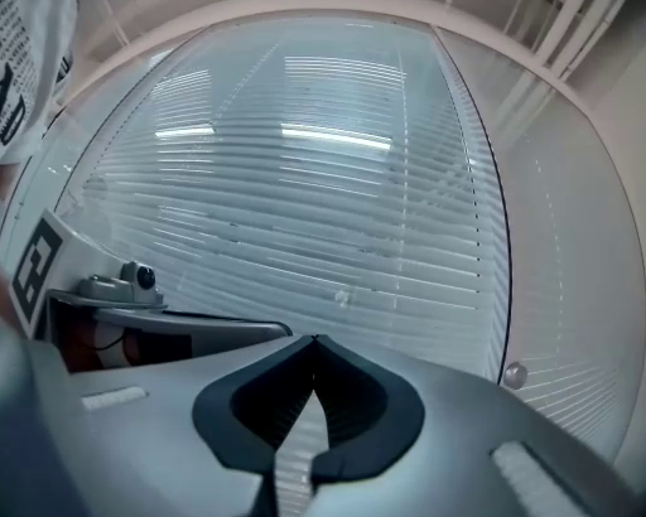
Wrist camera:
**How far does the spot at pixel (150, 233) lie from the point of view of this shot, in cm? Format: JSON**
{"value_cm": 24.0}

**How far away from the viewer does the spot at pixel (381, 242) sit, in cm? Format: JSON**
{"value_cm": 24.2}

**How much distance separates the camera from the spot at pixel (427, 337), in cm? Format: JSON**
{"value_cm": 22.1}

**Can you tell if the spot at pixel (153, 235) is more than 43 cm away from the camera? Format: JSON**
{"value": false}

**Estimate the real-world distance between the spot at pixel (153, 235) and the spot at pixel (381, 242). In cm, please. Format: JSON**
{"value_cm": 34.6}

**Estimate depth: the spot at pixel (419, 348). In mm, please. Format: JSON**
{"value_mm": 218}

